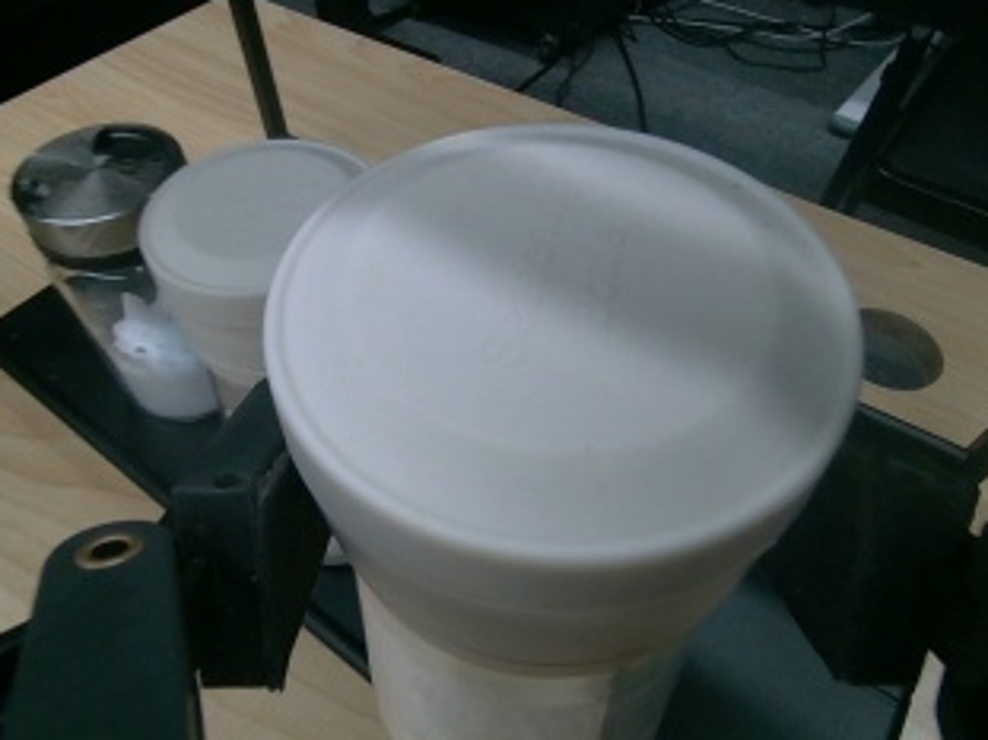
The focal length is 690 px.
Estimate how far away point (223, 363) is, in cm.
16.4
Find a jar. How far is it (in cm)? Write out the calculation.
Location: (570, 341)
Opposite edges: (284, 431), (846, 431)
Span in the image = 846 - 284 = 562 px
Real span ≈ 4.7 cm
Distance from the camera = focal length · real span / span in the image = 690 · 4.7 / 562 = 5.8 cm
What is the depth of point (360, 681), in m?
0.237
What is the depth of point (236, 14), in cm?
35.4
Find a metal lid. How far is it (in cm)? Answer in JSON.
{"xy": [96, 169], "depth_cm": 22.1}
